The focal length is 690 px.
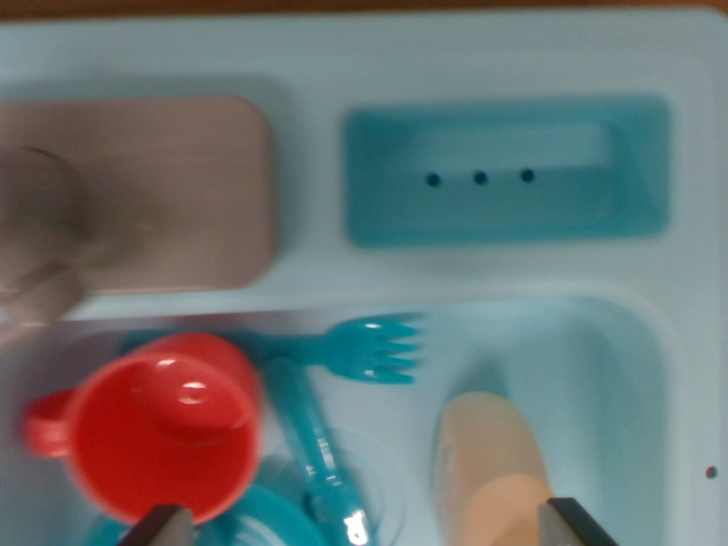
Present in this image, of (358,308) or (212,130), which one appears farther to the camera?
(358,308)

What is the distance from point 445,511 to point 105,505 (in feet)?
0.344

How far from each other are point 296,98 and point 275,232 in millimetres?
36

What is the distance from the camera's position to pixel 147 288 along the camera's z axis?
17.4 cm

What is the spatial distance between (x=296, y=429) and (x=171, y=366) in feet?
0.166

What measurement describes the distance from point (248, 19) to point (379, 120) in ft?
0.155

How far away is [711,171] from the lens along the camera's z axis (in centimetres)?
19.2

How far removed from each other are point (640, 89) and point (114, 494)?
19.8cm

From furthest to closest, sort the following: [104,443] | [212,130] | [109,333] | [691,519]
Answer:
[109,333]
[104,443]
[691,519]
[212,130]

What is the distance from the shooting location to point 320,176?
0.613ft

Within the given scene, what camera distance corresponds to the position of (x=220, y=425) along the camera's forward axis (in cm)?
25.3

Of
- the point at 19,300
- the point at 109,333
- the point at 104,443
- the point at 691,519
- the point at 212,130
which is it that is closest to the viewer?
the point at 19,300

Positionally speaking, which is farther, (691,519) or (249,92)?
(691,519)

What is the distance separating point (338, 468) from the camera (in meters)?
0.262

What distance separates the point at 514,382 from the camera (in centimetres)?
26.0

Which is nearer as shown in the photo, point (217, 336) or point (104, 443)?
point (104, 443)

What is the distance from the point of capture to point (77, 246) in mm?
164

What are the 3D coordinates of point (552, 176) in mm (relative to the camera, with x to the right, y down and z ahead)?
(61, -34, 231)

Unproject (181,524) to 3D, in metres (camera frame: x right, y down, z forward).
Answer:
(-0.037, 0.048, 0.137)

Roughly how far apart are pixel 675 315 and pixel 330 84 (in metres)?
0.115

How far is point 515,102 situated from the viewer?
0.198 m

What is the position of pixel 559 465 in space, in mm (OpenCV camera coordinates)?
(72, 71, 266)

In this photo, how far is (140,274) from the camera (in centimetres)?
17.3
